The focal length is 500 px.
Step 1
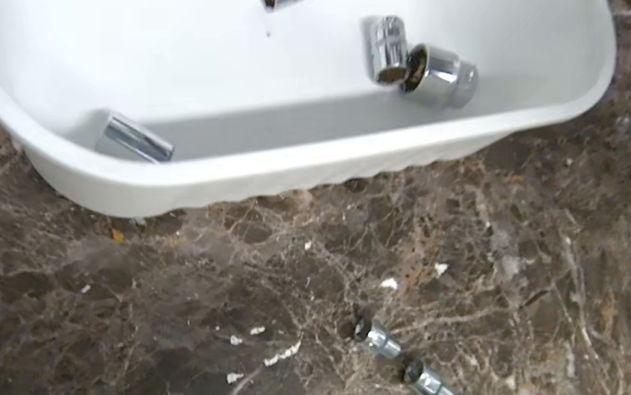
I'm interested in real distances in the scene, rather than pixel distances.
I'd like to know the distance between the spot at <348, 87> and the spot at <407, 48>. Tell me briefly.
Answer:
~3.3 cm
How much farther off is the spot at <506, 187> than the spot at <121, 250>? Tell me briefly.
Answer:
9.4 cm, approximately.
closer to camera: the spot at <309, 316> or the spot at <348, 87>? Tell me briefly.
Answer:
Closer: the spot at <309, 316>
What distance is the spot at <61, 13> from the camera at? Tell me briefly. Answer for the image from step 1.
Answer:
Approximately 19.6 cm.
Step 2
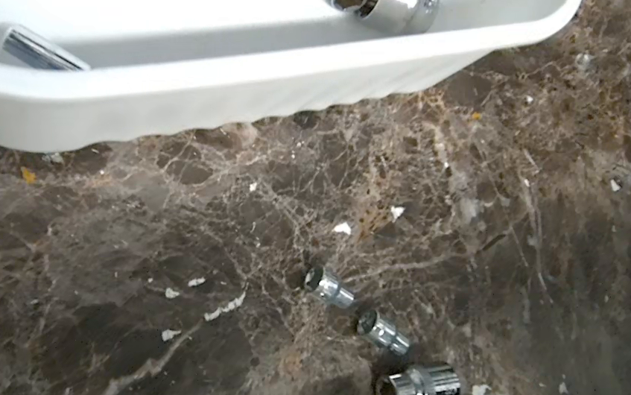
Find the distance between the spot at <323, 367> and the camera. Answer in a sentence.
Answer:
Its depth is about 18.3 cm.
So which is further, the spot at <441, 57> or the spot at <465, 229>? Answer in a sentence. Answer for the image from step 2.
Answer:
I think the spot at <465, 229>.
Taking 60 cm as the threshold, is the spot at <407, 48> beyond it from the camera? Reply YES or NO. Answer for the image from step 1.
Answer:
NO.
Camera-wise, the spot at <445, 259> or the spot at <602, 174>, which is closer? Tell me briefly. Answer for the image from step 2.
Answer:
Looks like the spot at <445, 259>.
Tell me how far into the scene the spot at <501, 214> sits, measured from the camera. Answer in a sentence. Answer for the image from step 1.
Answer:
The spot at <501, 214> sits about 26.4 cm away.
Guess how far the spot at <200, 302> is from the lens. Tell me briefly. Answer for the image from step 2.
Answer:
16.8 cm or so.
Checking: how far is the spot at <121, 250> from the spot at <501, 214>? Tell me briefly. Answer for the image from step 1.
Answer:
Straight line: 18.5 cm.
